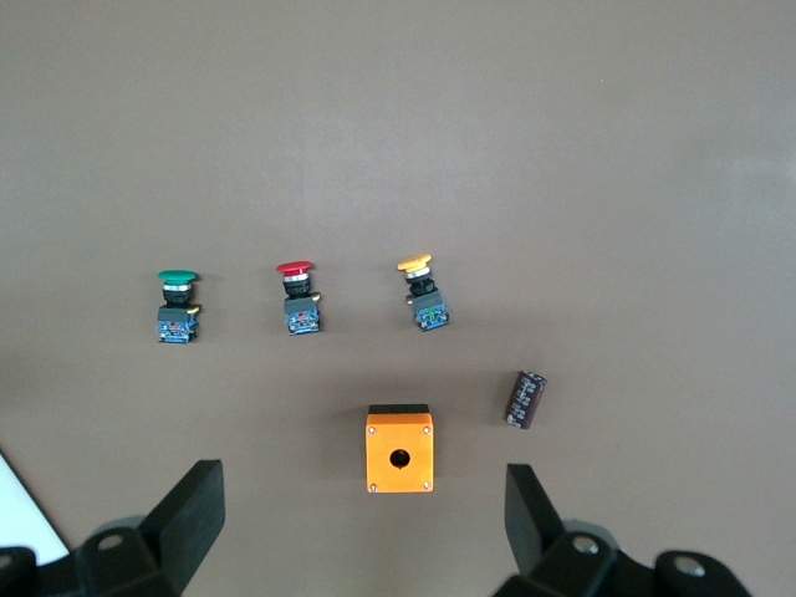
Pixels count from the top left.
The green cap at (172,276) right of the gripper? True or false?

false

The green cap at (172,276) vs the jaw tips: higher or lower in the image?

higher

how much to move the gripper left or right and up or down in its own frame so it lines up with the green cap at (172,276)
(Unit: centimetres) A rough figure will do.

left 23 cm, then up 4 cm

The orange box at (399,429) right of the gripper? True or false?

true

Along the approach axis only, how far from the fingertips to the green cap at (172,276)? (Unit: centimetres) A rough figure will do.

37 cm

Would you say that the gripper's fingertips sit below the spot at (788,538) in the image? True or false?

false

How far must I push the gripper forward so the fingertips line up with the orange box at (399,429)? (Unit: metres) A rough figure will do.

0.34 m

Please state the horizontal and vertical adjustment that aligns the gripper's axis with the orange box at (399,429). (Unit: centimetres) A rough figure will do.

right 1 cm, then down 12 cm

